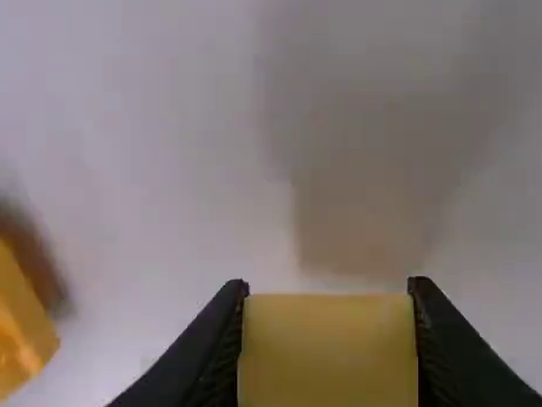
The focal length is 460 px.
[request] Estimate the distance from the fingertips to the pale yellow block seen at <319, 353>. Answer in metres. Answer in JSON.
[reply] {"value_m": 0.012}
